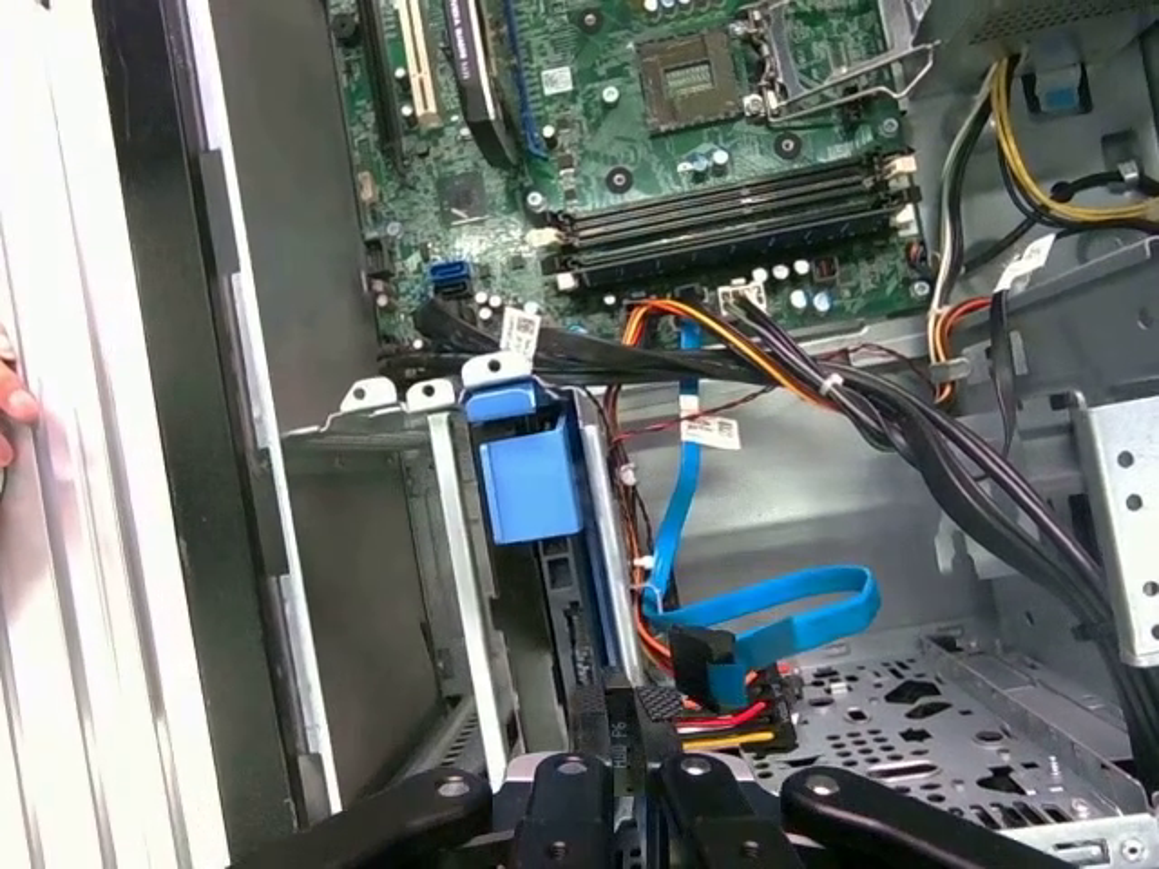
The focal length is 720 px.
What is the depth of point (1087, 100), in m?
0.312
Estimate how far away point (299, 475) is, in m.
0.233
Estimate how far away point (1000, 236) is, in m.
0.314
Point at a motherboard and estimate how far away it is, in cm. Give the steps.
Pixel: (569, 158)
Edge pixels: (356, 174), (906, 147)
Size in the image = √((906 - 356)² + (174 - 147)²) = 551 px
Physical size ≈ 24.6 cm
Depth = focal length × physical size / size in the image = 720 × 24.6 / 551 = 32.1 cm
